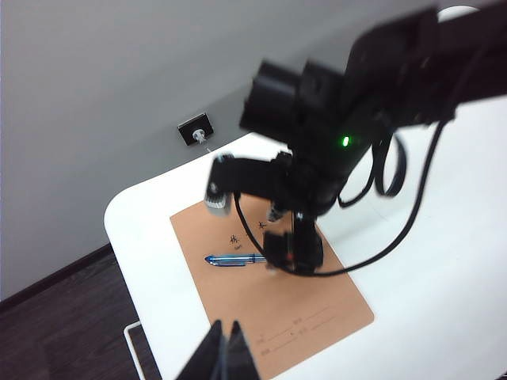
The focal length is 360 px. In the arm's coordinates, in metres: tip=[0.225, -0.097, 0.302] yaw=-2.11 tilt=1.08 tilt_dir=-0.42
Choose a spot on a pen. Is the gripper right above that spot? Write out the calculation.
Pen: at (223, 260)
Where the gripper would land: below the picture
Offset right in the picture ≈ -0.115 m
Offset up in the picture ≈ 0.155 m
Picture right, in the arm's axes = (cos(yaw), sin(yaw)) = (cos(-2.11), sin(-2.11)) = (-0.513, -0.858)
Picture up, in the arm's axes = (-sin(yaw), cos(yaw)) = (0.858, -0.513)
Move = offset right · picture right + offset up · picture up = -0.115 · (-0.513, -0.858) + 0.155 · (0.858, -0.513) = (0.192, 0.019) m
Goal = tip + move = (0.225, -0.097) + (0.192, 0.019) = (0.417, -0.078) m
Distance to move = √(0.192² + 0.019²) = 0.193 m
Lined up (within 0.02 m)? 0.193 ≥ 0.02, so no
